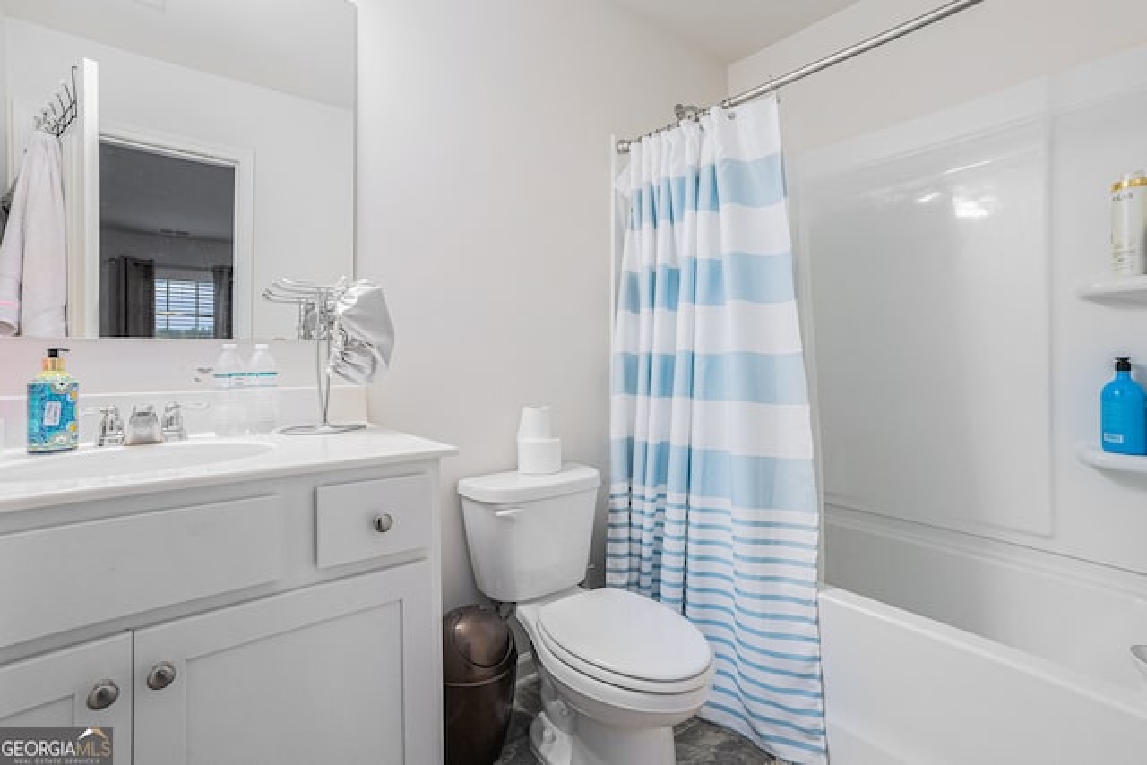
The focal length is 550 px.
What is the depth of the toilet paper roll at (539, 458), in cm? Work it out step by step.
Edge pixels: (517, 456), (562, 456)
Physical span: about 13.6 cm
Span in pixels = 562 - 517 = 45 px
Depth = focal length * physical span / span in pixels = 550 * 13.6 / 45 = 166.2 cm
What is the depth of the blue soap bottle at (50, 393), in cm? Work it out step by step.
Edge pixels: (52, 347), (52, 453)
Physical span: about 20.7 cm
Span in pixels = 453 - 347 = 106 px
Depth = focal length * physical span / span in pixels = 550 * 20.7 / 106 = 107.4 cm
